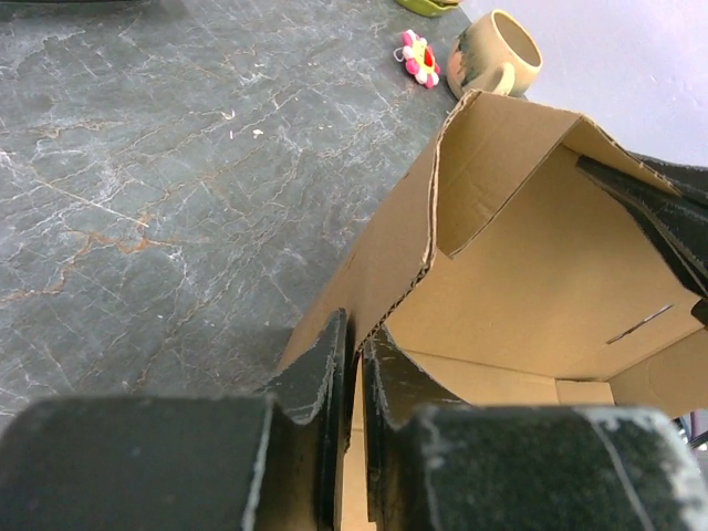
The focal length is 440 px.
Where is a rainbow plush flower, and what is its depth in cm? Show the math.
Position in the image: (422, 65)
Edge pixels: (407, 30), (430, 87)
Apparent size = sqrt((430 - 407)^2 + (87 - 30)^2) = 61 px
Real size ≈ 6.8 cm
Depth = focal length * real size / apparent size = 440 * 6.8 / 61 = 49.0 cm
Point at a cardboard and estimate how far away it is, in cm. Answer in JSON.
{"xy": [502, 268], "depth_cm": 24.1}
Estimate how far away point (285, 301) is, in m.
0.288
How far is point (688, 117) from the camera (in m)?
0.583
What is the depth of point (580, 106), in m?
0.656
